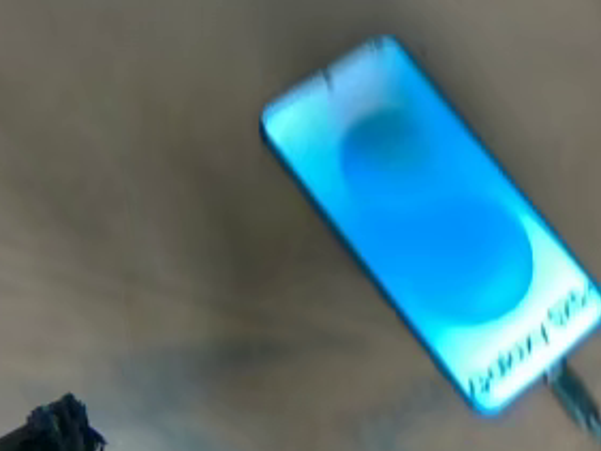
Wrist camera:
[request] What distance separates pixel [41, 323] from the camera? Use inches. Return JSON.
[reply] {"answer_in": 11.0}
[request] I'd like to know the distance between pixel [338, 199] and pixel [90, 22]. Use inches. Return JSON.
[reply] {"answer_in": 5.2}
[request] How much distance separates the camera from pixel [488, 193]? Use inches. Return JSON.
[reply] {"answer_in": 11.3}
[request] does pixel [338, 199] exceed 8.3 inches in distance from the camera
Return JSON.
[reply] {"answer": true}
[request] Depth reading at pixel [90, 22]? Use inches. Return JSON.
[reply] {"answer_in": 12.3}
[request] Estimate the distance that separates pixel [488, 193] and pixel [217, 193]. Use inches. Return JSON.
[reply] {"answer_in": 4.5}
[request] What is the distance between the camera and pixel [217, 193]? Use inches. Return JSON.
[reply] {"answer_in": 11.6}
